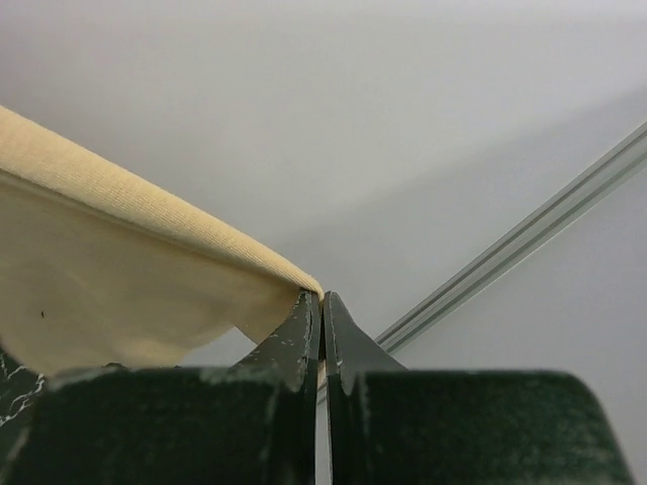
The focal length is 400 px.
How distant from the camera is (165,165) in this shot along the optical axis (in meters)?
0.48

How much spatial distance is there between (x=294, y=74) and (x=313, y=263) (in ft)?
0.87

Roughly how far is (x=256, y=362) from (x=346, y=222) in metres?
0.47

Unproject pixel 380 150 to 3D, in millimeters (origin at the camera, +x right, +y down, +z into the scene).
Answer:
(64, -117, 477)

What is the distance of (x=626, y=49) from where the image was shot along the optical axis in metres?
0.41

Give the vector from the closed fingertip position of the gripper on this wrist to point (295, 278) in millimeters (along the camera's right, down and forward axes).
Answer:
(-9, -8, -11)

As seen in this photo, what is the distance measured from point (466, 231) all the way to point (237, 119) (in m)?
0.34

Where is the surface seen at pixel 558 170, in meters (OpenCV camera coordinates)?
(0.293, -0.097, 0.498)

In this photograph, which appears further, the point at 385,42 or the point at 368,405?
the point at 385,42

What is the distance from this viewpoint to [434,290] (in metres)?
0.62

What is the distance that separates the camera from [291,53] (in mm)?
408

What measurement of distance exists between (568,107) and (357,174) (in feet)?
0.83

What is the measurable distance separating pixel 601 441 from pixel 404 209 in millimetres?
510

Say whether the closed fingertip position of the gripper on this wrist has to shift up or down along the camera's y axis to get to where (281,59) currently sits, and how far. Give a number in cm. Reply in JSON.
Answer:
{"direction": "up", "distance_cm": 21.5}

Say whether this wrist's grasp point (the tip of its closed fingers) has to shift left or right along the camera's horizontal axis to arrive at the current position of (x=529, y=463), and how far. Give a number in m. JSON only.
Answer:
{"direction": "right", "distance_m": 0.017}

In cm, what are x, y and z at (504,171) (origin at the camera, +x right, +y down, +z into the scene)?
(22.3, -9.5, 49.6)

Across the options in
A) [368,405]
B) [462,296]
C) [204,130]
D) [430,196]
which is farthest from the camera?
[462,296]

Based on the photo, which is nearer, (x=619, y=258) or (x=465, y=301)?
(x=619, y=258)

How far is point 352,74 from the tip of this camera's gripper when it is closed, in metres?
0.34

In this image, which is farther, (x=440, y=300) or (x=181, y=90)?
(x=440, y=300)

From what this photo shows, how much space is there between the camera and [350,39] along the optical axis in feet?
1.32

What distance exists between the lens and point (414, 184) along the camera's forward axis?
0.51 meters

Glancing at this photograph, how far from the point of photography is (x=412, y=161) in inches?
19.14

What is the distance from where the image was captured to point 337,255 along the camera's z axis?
22.67 inches

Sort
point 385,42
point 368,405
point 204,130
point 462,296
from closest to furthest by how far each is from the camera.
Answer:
point 368,405 < point 385,42 < point 204,130 < point 462,296

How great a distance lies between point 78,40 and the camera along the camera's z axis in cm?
39.3

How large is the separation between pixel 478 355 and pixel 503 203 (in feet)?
0.73
